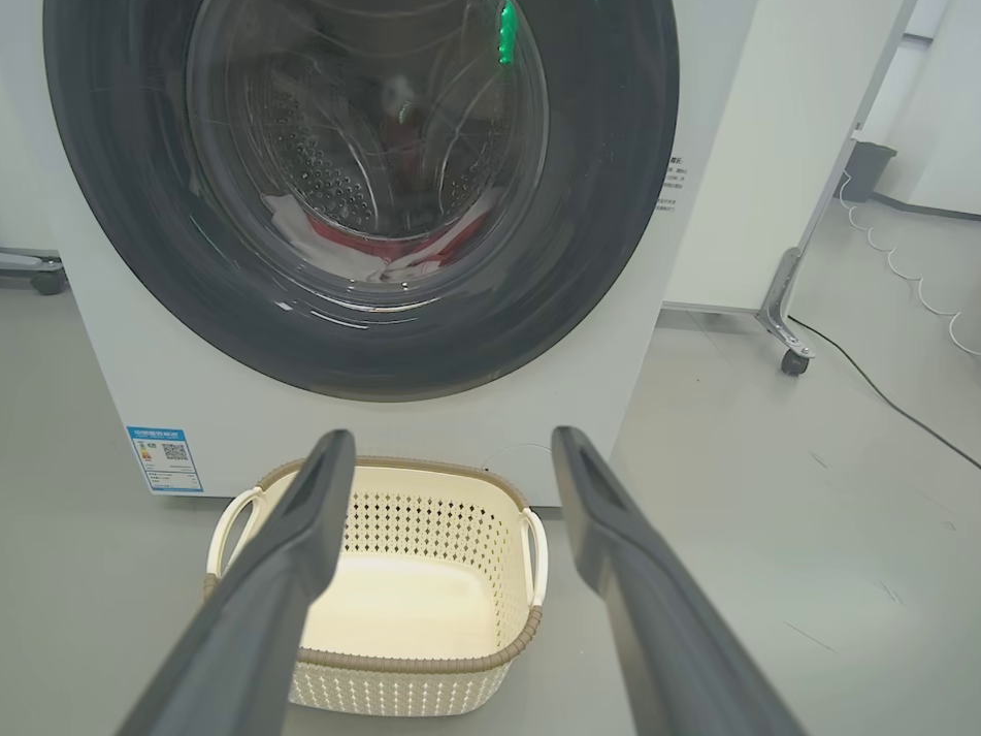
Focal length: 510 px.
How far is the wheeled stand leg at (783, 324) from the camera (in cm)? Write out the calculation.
True size ≈ 22.2 cm
Edges: (777, 271), (790, 375)
Size in the image = √((790 − 777)² + (375 − 271)²) = 105 px
Depth = focal length × true size / size in the image = 510 × 22.2 / 105 = 107.8 cm
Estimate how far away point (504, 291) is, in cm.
43.1
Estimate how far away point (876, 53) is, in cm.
79.8
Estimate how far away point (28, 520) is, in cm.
56.9
